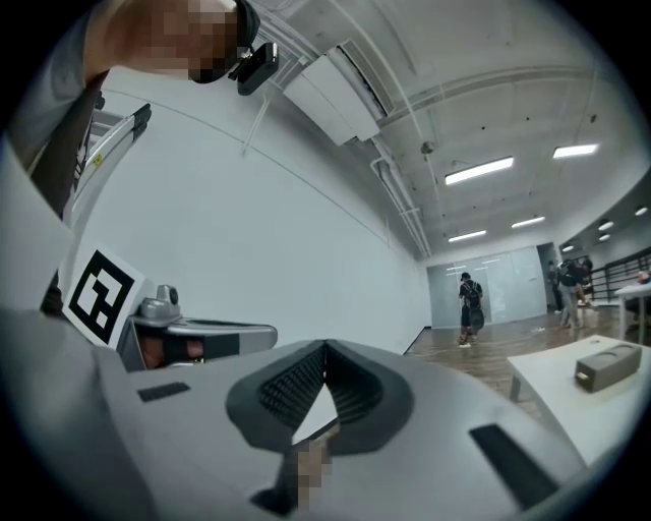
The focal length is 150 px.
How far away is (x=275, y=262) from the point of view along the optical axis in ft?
2.988

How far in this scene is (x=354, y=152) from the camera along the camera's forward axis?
6.481ft

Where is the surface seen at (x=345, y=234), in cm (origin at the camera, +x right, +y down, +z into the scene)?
(19.1, -31.4, 159.6)

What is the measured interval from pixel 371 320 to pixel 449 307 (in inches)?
174.87

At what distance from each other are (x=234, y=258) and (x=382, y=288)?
6.342 ft

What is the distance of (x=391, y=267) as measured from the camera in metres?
2.553

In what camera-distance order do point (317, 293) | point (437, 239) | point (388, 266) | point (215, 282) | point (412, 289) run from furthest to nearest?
point (437, 239) → point (412, 289) → point (388, 266) → point (317, 293) → point (215, 282)

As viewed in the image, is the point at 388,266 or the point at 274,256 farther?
the point at 388,266

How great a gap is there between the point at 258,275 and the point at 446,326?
5893mm

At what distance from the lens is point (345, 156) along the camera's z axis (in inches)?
77.68

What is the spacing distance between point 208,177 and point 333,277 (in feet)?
3.703

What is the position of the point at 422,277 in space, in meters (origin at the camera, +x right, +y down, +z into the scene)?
(3.387, 0.458, 4.947)

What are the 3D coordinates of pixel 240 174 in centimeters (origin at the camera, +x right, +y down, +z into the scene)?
(-53.5, -55.5, 79.8)

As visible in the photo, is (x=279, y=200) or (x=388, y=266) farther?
(x=388, y=266)

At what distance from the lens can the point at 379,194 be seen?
290.2cm

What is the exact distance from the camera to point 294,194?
1127mm

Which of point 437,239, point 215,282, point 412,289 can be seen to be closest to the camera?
point 215,282

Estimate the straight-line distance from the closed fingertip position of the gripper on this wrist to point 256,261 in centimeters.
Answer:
81.2

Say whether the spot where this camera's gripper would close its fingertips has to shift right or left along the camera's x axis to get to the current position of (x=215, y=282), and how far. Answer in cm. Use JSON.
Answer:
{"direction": "left", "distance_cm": 52.0}

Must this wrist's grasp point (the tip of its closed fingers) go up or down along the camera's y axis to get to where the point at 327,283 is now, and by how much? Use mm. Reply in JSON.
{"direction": "down", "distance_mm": 102}

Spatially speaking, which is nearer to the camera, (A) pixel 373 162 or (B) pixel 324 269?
(B) pixel 324 269

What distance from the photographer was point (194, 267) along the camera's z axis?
56.6 cm

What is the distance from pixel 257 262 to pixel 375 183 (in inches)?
105.67

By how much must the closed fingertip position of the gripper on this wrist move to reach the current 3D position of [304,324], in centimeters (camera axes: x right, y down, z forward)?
(-14.5, 35.0, 88.8)

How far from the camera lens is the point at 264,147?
3.150 feet

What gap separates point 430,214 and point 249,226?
16.038 feet

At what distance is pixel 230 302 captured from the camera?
66.6 centimetres
